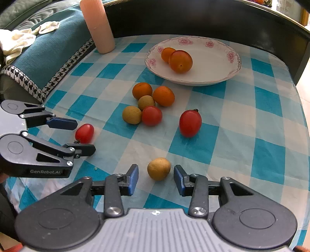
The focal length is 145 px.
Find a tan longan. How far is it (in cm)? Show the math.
Position in the image: (159, 168)
Endpoints: (149, 162), (168, 174)
Span in the image = sqrt((168 - 149)^2 + (174 - 162)^2) = 22 px
Physical span ≈ 2.3 cm
Distance from the camera = focal length * physical span / span in the image = 145 * 2.3 / 22 = 15.2 cm
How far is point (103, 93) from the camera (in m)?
0.27
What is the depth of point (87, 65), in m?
0.34
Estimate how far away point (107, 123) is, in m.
0.23
